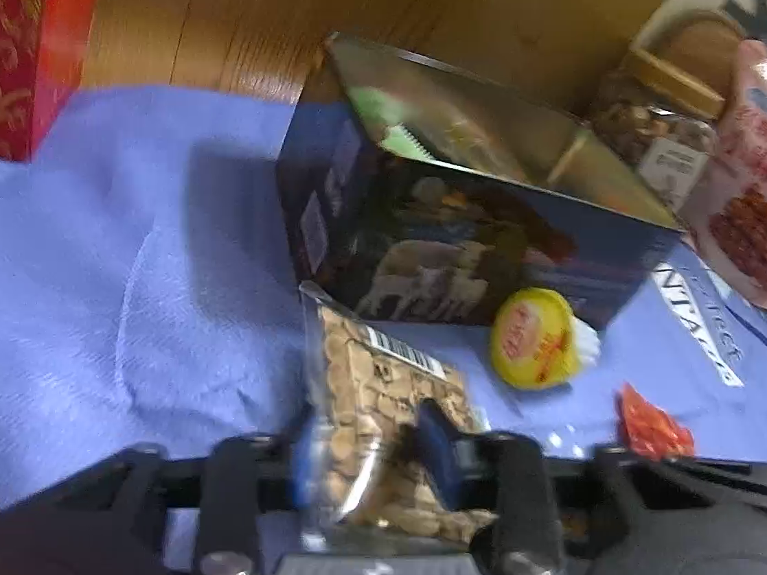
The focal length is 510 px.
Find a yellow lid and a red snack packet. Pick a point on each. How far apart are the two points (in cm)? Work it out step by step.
Yellow lid: pixel (537, 348), depth ≈ 22.3 cm
Red snack packet: pixel (654, 430), depth ≈ 23.6 cm
Offset in the image plane ≈ 8.8 cm
Depth offset = 23.6 − 22.3 = 1.3 cm
Distance = √(offset in the image plane² + depth offset²) = √(8.8² + 1.3²) = 8.9 cm
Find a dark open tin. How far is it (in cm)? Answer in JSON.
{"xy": [468, 235], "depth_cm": 21.0}
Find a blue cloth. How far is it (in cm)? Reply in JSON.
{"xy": [22, 303], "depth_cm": 15.7}
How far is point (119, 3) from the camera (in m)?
0.266
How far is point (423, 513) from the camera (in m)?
0.137
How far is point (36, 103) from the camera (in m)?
0.198
